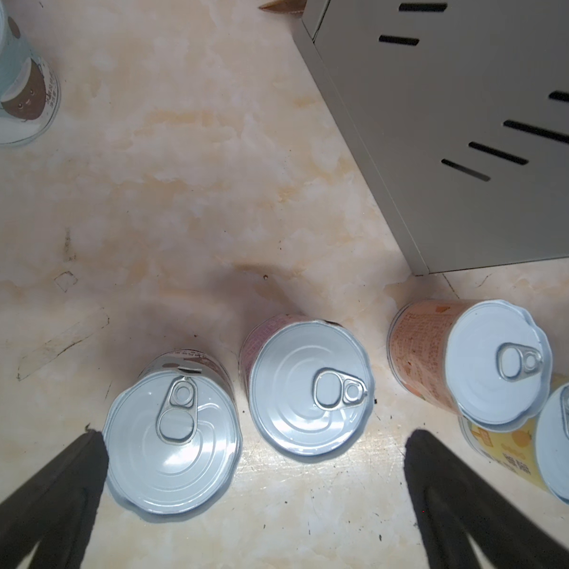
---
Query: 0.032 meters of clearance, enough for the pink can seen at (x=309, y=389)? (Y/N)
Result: N
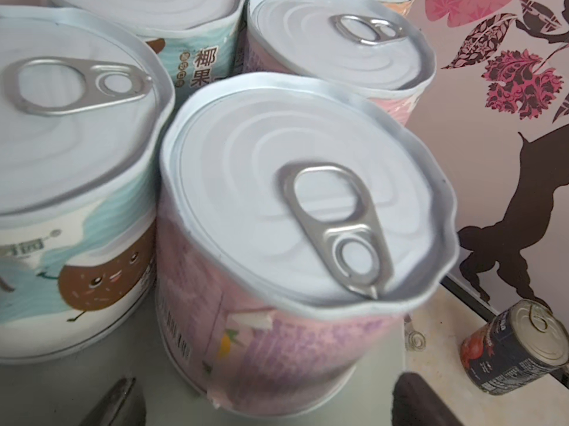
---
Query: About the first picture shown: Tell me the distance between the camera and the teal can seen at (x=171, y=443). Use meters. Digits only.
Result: 0.169
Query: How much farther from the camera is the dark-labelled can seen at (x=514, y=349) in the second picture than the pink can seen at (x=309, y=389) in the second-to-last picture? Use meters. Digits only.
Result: 0.275
